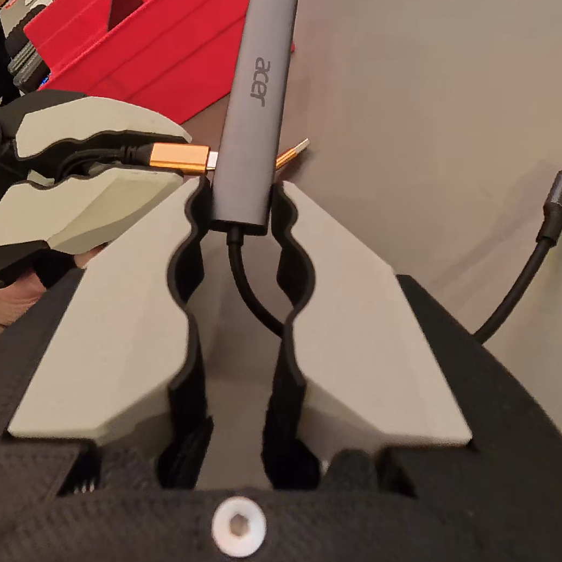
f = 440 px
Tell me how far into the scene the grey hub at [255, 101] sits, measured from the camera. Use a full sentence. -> Seen from the camera, the grey hub at [255, 101] lies at a depth of 6.1 in.
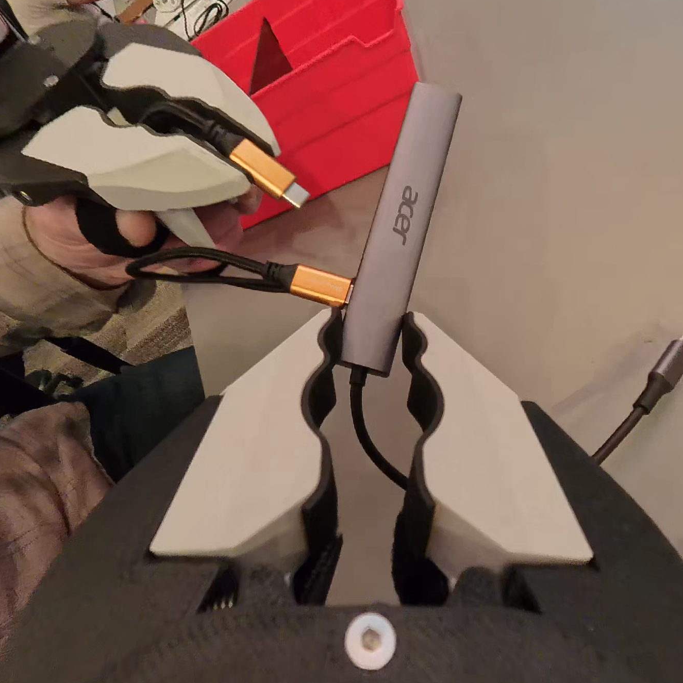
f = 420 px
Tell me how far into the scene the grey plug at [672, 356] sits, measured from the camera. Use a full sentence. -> Seen from the camera, the grey plug at [672, 356] lies at a depth of 6.6 in.
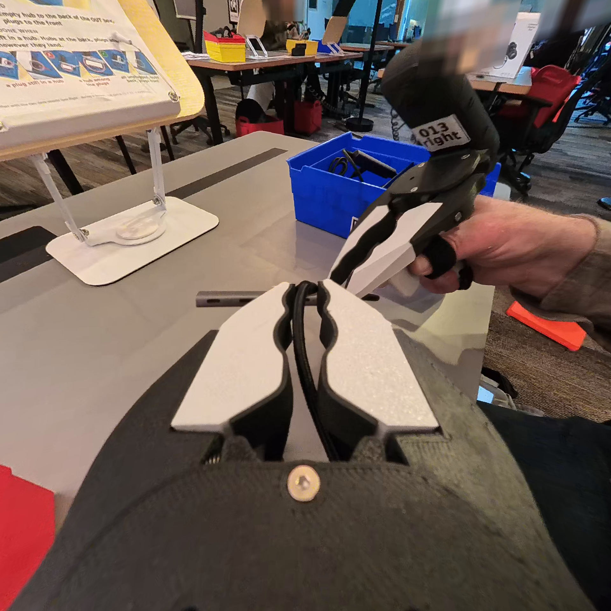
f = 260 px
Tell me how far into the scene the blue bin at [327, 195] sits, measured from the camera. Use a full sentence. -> Seen from the camera, the blue bin at [327, 195] lies at a depth of 15.6 in.
